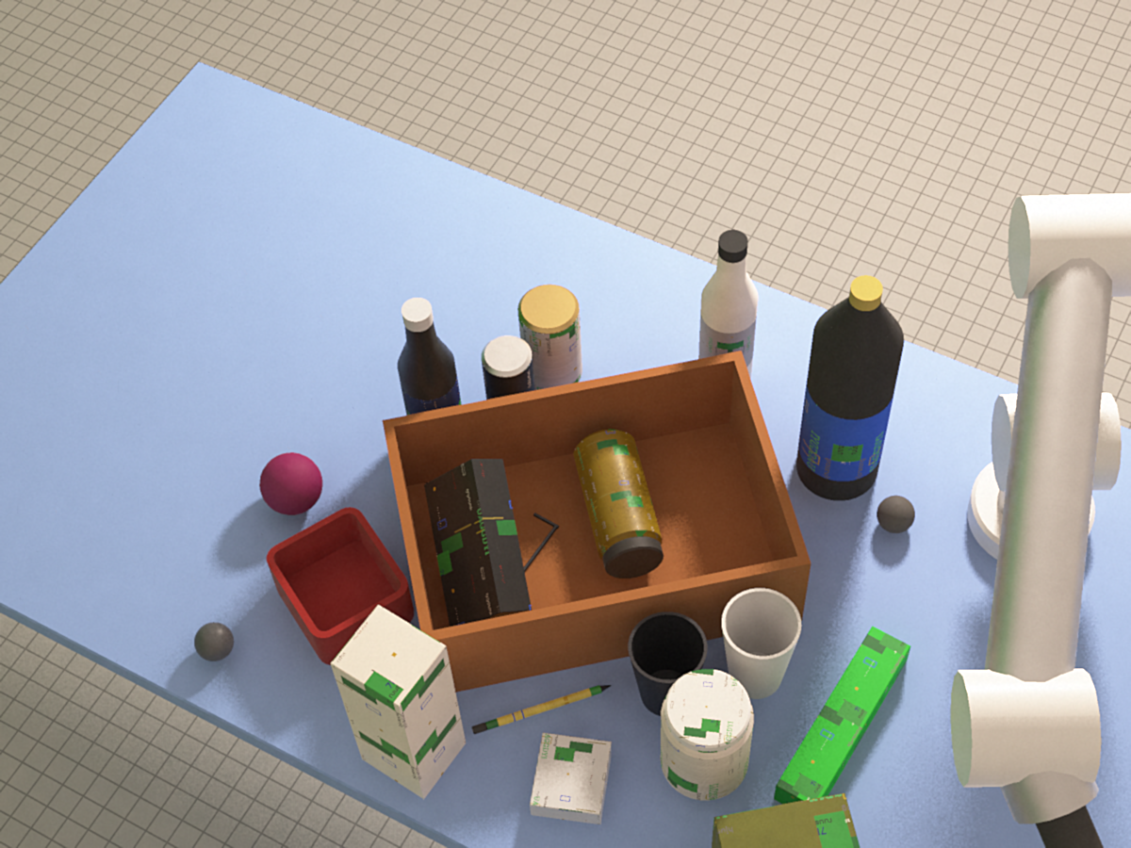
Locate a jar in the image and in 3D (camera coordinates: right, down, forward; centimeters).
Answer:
(618, 503), at (5.4, 8.1, 183.3)

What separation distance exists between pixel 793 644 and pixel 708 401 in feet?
1.085

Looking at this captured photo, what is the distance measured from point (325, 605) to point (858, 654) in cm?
54.5

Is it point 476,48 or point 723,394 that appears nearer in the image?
point 723,394

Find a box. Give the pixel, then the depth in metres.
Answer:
(400,700), 1.563 metres

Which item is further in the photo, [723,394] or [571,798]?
[723,394]

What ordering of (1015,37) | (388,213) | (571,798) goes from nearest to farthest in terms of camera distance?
(571,798)
(388,213)
(1015,37)

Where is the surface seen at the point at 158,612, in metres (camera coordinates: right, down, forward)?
(-0.422, 0.196, 1.862)

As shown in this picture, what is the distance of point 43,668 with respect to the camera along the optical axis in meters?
2.658

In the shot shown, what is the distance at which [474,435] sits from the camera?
1.880 meters

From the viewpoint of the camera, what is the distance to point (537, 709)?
1.777 meters

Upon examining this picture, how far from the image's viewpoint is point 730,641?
66.72 inches

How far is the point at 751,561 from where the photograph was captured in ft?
6.123

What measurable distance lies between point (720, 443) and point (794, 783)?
40.9cm

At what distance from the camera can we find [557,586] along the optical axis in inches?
73.16

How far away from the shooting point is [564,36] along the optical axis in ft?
10.973

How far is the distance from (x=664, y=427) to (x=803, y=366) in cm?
18.2

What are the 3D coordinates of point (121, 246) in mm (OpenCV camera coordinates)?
(-529, -212, 2138)

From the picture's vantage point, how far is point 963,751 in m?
1.495
